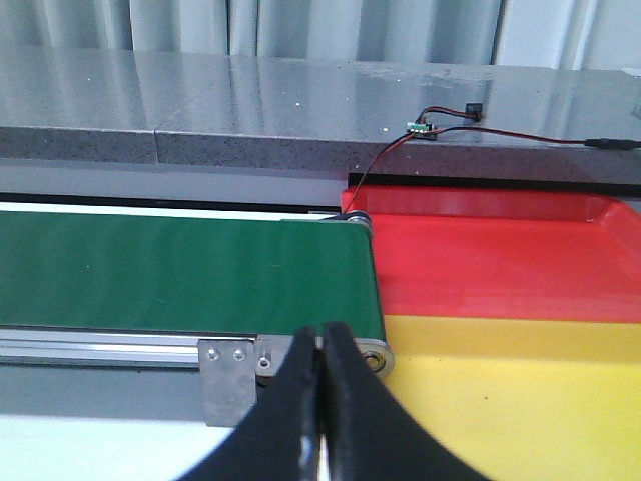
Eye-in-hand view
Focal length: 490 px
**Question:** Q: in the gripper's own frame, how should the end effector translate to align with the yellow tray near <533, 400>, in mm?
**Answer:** The move is 143 mm right and 157 mm down.

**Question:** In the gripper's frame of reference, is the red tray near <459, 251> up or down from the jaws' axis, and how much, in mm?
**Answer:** The up/down offset of the red tray near <459, 251> from the tool axis, in the end effector's frame, is 135 mm down.

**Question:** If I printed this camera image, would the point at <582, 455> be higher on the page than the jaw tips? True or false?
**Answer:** False.

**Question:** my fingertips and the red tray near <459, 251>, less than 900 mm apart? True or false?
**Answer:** true

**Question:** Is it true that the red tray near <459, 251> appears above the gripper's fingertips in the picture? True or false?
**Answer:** True.

